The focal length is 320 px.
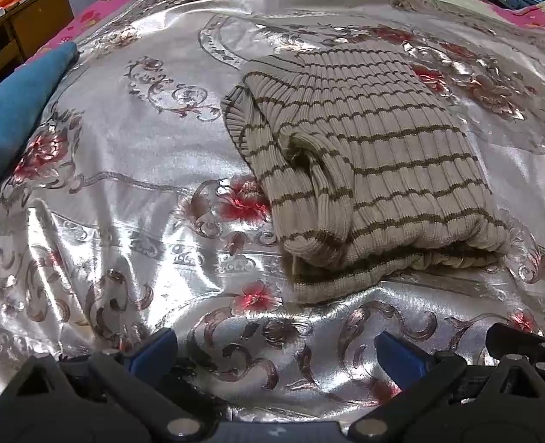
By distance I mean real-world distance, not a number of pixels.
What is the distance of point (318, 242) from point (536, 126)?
1.328ft

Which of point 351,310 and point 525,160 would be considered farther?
point 525,160

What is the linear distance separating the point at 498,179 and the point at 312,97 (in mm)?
198

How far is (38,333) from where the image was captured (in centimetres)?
18.9

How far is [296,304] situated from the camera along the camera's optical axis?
186 mm

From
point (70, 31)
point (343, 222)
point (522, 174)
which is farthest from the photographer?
point (70, 31)

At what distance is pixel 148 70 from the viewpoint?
35.5 centimetres

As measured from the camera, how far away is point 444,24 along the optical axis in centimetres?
55.5

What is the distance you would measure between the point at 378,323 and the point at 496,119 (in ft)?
1.08

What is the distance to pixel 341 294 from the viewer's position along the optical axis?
0.596 feet

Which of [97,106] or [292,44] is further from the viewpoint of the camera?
[292,44]

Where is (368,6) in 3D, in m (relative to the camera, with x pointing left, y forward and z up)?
(-0.207, 0.569, 0.487)

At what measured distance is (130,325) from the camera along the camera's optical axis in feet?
0.63

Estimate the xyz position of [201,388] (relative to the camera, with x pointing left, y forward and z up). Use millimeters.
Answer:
(44, 171, -100)

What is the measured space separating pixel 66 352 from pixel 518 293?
0.34m

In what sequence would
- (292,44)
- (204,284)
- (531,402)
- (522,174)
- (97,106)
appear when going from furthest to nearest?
(292,44), (97,106), (522,174), (204,284), (531,402)

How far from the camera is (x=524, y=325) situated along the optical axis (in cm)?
16.3

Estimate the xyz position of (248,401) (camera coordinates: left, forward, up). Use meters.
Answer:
(0.014, 0.166, -0.105)

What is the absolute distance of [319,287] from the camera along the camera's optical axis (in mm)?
179

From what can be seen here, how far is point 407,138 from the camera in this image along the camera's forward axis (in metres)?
0.22

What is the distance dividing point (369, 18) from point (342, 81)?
386 mm

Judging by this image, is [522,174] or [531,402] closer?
[531,402]

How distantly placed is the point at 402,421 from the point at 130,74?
429mm
